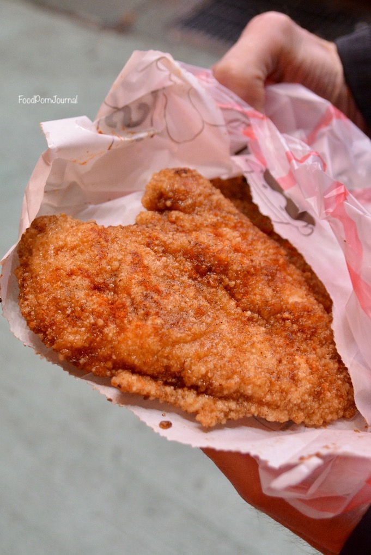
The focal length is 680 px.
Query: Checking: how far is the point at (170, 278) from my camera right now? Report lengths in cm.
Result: 37.9 cm or so.
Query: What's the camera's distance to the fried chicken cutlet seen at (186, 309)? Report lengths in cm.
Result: Maybe 37.1 cm.
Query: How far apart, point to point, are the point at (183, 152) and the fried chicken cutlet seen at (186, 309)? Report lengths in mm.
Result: That's roughly 120 mm.
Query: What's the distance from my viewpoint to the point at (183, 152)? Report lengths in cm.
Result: Depth: 44.0 cm.
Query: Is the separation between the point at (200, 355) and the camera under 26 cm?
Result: Nope.
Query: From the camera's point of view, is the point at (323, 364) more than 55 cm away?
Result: Nope.
